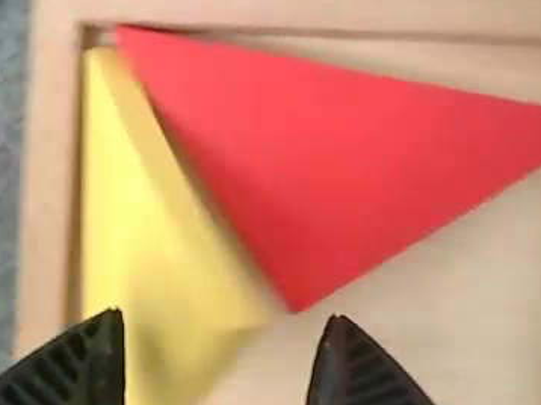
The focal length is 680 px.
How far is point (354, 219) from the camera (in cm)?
13.4
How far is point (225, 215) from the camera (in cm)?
13.8
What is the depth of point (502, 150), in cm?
13.0
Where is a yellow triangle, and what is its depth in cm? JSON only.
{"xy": [142, 263], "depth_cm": 12.6}
